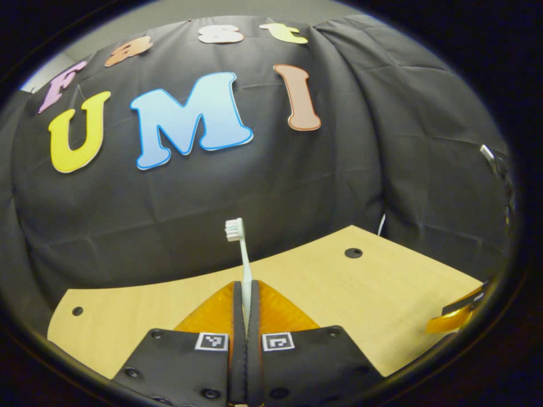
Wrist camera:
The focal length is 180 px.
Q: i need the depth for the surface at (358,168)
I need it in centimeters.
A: 70.6 cm
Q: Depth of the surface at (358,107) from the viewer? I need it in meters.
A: 0.650 m
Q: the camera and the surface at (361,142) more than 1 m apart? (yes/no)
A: no
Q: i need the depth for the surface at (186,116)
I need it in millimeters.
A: 442 mm
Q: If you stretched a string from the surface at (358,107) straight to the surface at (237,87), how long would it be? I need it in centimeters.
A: 54.5 cm
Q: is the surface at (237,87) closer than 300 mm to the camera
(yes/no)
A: no
